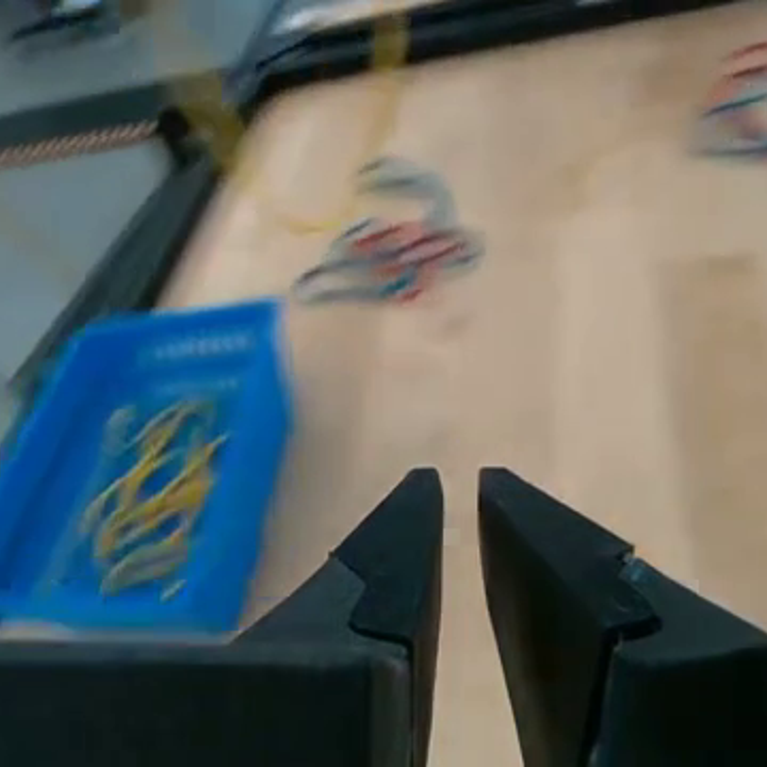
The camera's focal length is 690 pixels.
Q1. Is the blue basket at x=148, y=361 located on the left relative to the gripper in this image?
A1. yes

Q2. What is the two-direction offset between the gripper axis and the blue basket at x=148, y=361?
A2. 13.8 cm to the left, then 5.0 cm down

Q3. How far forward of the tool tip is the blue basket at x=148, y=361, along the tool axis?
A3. about 23.8 cm

